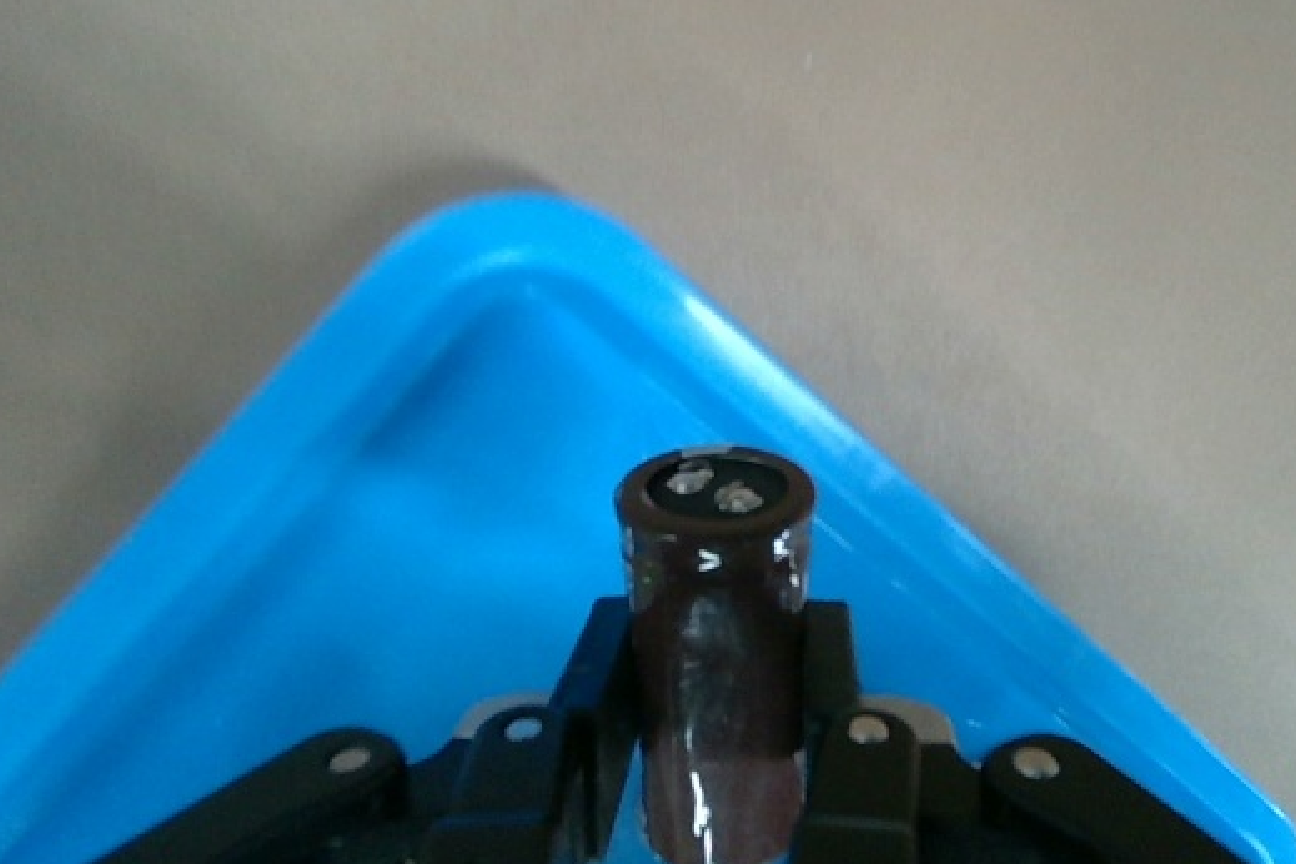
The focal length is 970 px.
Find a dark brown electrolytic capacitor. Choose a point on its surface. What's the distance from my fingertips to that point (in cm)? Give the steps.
Where the fingertips would meet: pixel (718, 691), depth ≈ 16.4 cm
Dark brown electrolytic capacitor: pixel (712, 515), depth ≈ 13.8 cm
Ahead = object depth - fingertip depth = 13.8 - 16.4 = -2.6 cm
Right of the fingertips ≈ 0.1 cm
Down from the fingertips ≈ -3.5 cm
Straight-line distance = √(ahead² + right² + down²) = √((-2.6)² + 0.1² + (-3.5)²) = 4.4 cm
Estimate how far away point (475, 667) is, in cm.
23.7
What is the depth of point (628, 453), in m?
0.24
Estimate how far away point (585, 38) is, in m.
0.22
